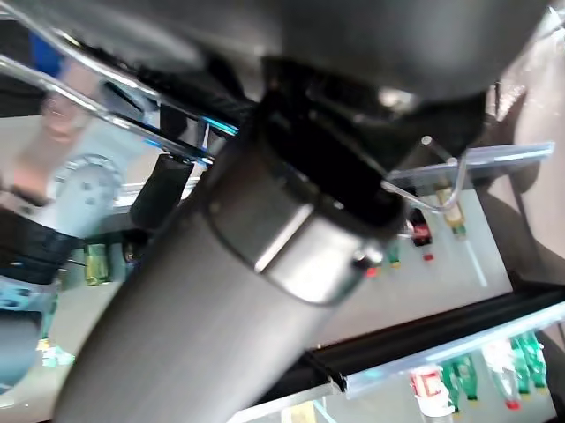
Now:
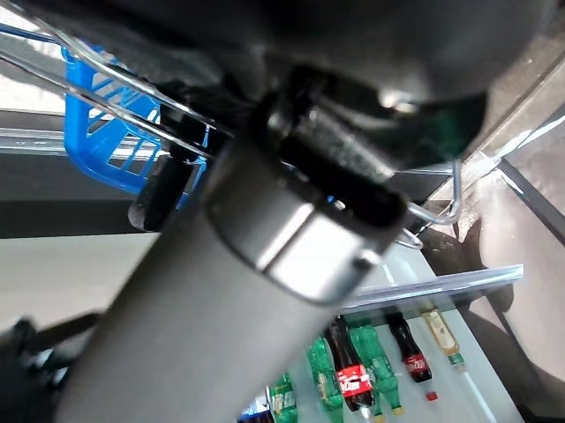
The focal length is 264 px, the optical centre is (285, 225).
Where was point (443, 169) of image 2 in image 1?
hidden
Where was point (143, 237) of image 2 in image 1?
hidden
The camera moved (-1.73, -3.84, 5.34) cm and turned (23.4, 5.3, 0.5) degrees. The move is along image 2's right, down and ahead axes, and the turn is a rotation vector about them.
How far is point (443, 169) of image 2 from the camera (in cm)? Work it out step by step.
In image 1: hidden, so can't triangulate
Depth: about 94.0 cm
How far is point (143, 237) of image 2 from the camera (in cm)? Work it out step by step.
In image 1: hidden, so can't triangulate
Depth: about 78.4 cm
